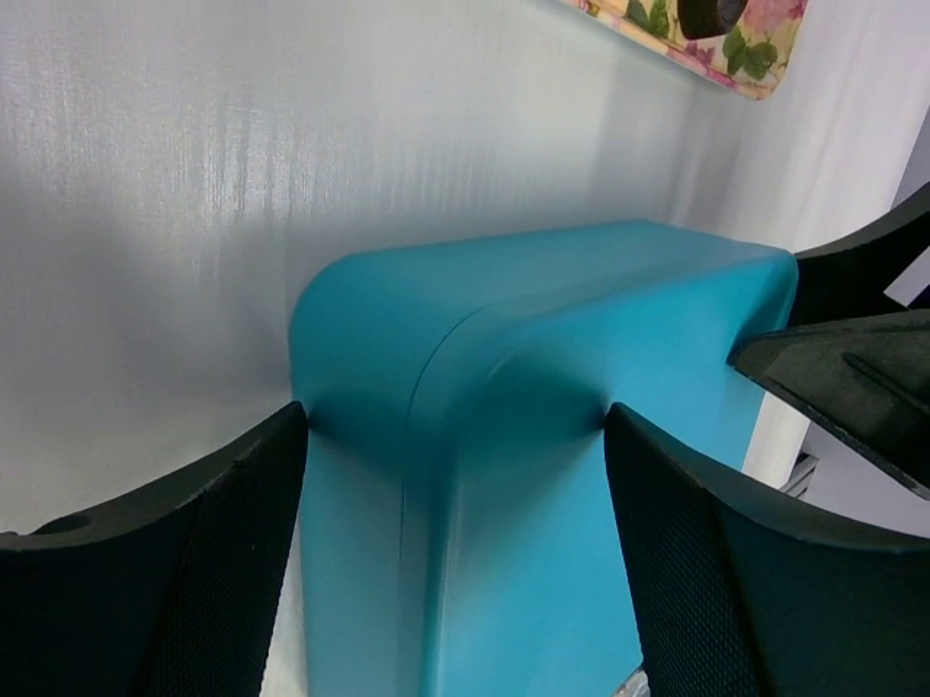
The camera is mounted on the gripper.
Compared with the fingertips, the floral tray seen at (734,42) sits off to the side by 109 mm to the right.
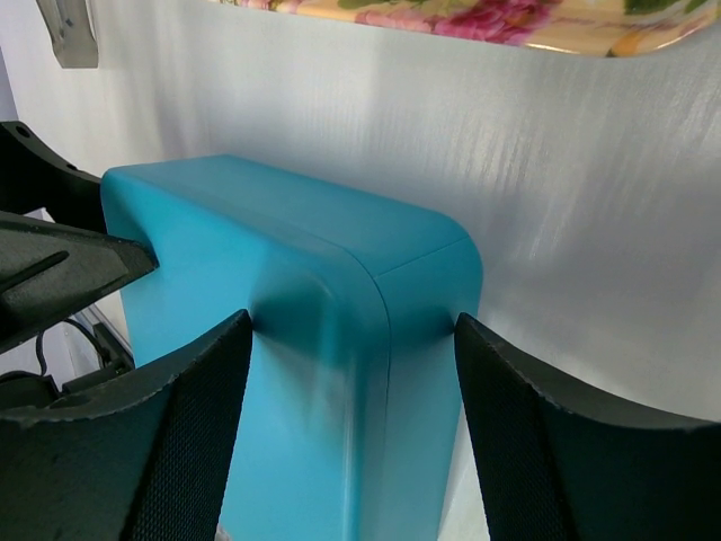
Compared with the fingertips, the floral tray seen at (581,27) sits off to the side by 57 mm to the right.
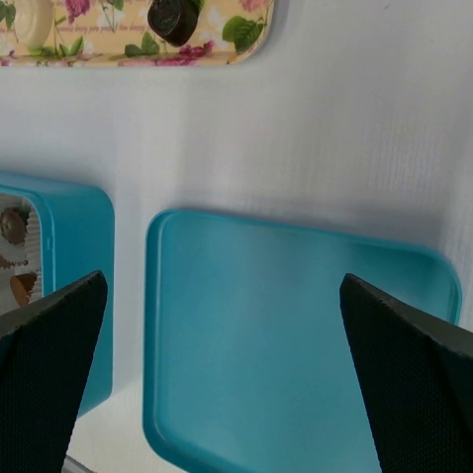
Compared with the fingertips, the floral tray seen at (92,32) sits off to the side by 93 mm to the left.
